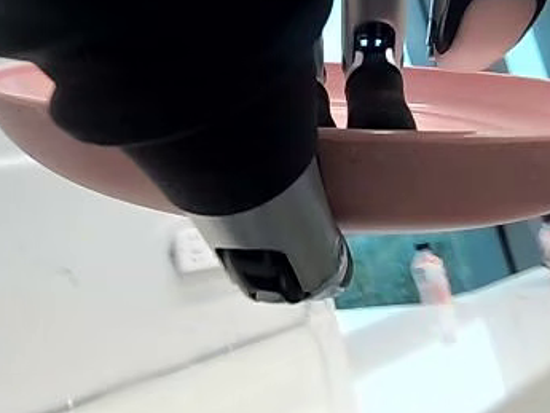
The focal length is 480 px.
The surface at (287, 200) sits 8.2 centimetres from the camera.
The plate near (515, 150) has a depth from the camera of 8.8 centimetres.
From the viewpoint of this photo, the surface at (310, 43) is 6.8 centimetres away.
The surface at (410, 188) lies at roughly 9.5 centimetres from the camera.
The surface at (142, 184) lies at roughly 10.8 centimetres from the camera.
Of the surface at (7, 254) and the surface at (348, 61), the one with the larger depth is the surface at (7, 254).
